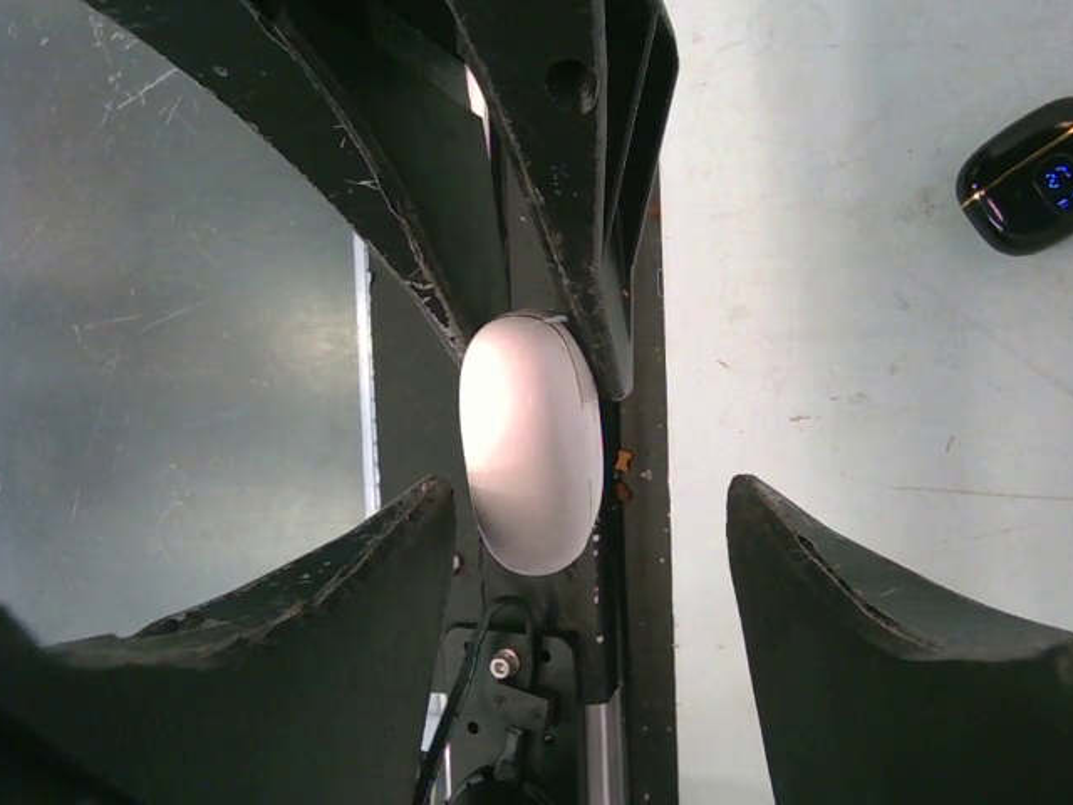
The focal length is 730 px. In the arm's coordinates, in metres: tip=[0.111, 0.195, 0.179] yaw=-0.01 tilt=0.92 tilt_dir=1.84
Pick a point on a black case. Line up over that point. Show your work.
Black case: at (1047, 173)
Where the gripper would land: (587, 490)
Offset right in the picture: about 0.114 m
Offset up in the picture: about 0.094 m
Picture right, in the arm's axes = (cos(yaw), sin(yaw)) = (cos(-0.01), sin(-0.01)) = (1.000, -0.010)
Picture up, in the arm's axes = (-sin(yaw), cos(yaw)) = (0.010, 1.000)
Move = offset right * picture right + offset up * picture up = 0.114 * (1.000, -0.010) + 0.094 * (0.010, 1.000) = (0.115, 0.093) m
New position = tip + move = (0.111, 0.195) + (0.115, 0.093) = (0.226, 0.288) m
Length of the move = sqrt(0.115^2 + 0.093^2) = 0.148 m
Already lined up (within 0.02 m)? 0.148 >= 0.02, so no
